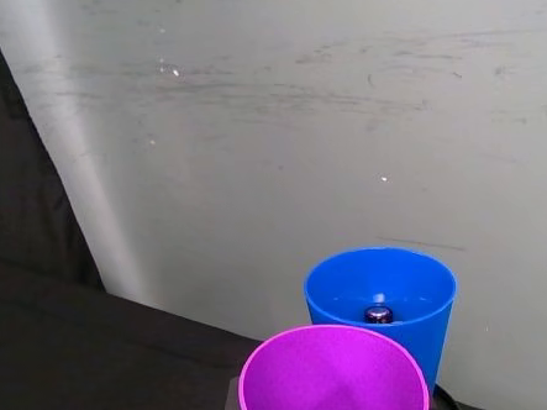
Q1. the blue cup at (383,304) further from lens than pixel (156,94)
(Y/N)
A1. N

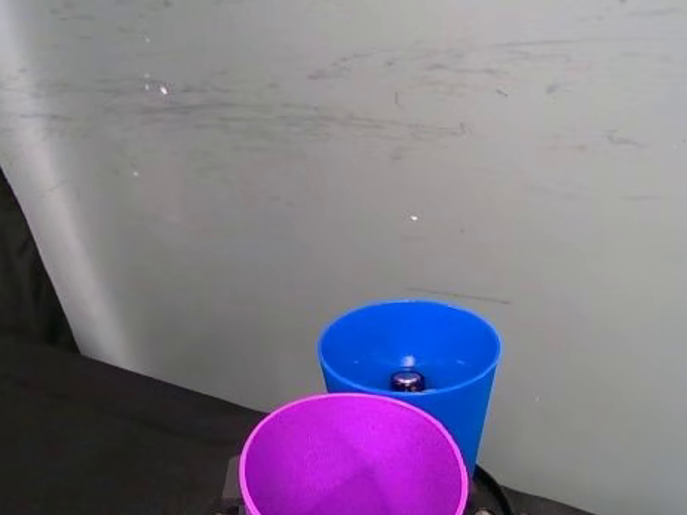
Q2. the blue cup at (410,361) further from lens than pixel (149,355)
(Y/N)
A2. N

